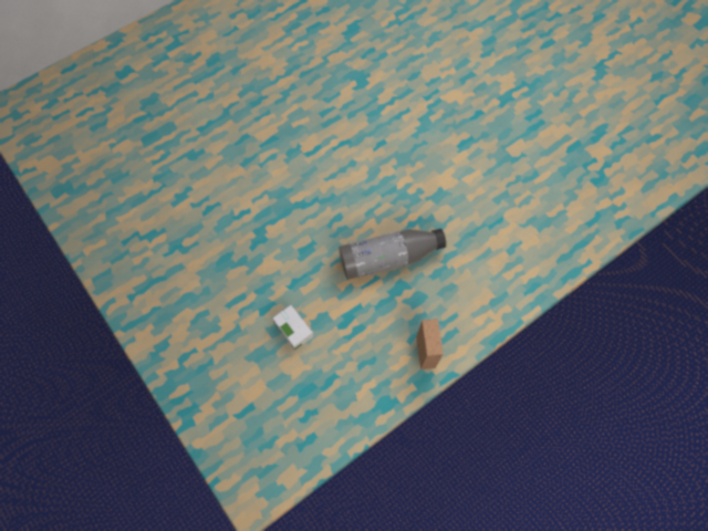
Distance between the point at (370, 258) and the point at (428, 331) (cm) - 14.2 cm
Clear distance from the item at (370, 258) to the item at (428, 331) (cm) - 10.2 cm
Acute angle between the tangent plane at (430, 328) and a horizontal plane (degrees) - 0°
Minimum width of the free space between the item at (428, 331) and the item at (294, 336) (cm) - 14.7 cm
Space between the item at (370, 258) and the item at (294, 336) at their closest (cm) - 8.7 cm
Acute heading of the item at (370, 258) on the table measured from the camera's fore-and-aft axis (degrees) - 73°
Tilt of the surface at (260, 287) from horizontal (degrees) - 0°
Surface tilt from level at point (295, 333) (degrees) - 0°
